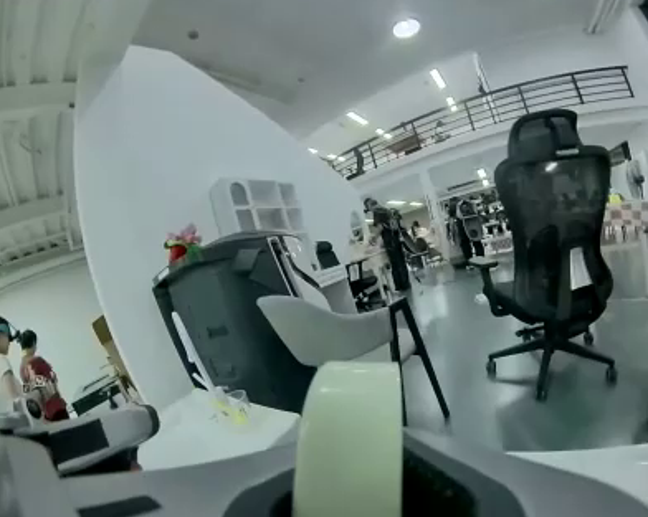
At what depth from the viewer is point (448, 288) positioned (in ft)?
10.456

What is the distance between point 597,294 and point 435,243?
5136mm

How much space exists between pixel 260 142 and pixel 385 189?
12.675ft

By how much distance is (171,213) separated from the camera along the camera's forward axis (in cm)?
216.9

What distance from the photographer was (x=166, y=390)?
1.046m

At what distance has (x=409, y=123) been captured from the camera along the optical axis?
582.9cm

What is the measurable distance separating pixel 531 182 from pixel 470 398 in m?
1.007

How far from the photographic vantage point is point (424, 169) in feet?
17.849

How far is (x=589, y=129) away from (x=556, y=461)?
6365mm

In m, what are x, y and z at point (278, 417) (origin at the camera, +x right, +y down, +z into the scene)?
(-0.132, 0.391, 0.560)

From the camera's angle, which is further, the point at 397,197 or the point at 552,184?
the point at 397,197

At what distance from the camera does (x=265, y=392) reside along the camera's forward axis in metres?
0.956

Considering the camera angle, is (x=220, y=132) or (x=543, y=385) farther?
(x=220, y=132)

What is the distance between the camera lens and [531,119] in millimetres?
652

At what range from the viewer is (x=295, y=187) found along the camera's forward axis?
10.572 ft

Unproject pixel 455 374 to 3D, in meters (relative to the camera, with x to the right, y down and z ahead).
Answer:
(0.745, 0.662, 1.197)

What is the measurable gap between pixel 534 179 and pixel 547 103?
5.285 m

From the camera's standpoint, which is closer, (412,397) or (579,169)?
(579,169)

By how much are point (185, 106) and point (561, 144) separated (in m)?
3.177

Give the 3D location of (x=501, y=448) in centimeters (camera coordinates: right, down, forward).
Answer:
(62.8, 69.1, 59.2)

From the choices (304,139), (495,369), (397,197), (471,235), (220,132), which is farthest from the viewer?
(304,139)

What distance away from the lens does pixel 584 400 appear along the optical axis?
55.9 cm

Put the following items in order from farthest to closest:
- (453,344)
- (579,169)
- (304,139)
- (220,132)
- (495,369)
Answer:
(304,139) → (220,132) → (453,344) → (495,369) → (579,169)
